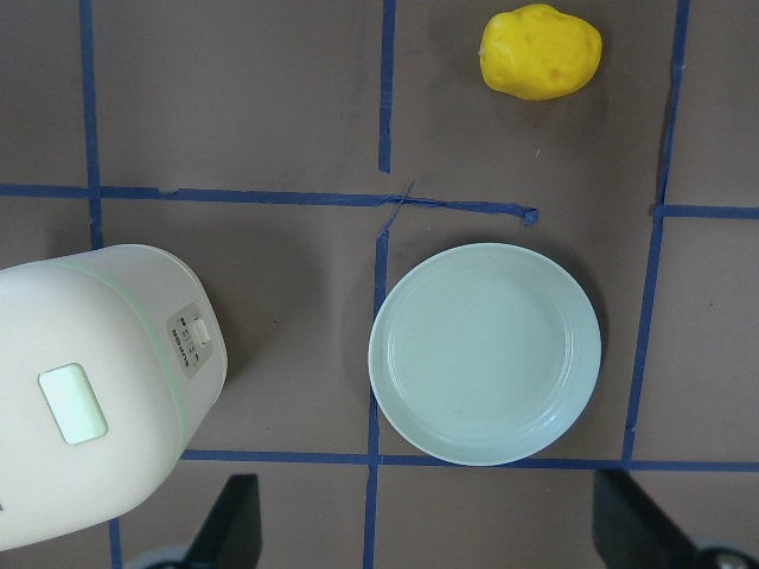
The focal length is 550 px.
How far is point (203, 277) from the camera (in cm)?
48.0
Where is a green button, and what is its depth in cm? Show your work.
Pixel: (67, 388)
Opposite edges: (58, 368), (88, 439)
Size in the image = sqrt((88 - 58)^2 + (439 - 368)^2) = 77 px
True size: about 4.4 cm
Depth = focal length * true size / size in the image = 550 * 4.4 / 77 = 31.4 cm
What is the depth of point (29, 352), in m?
0.300
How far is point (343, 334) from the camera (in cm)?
49.2
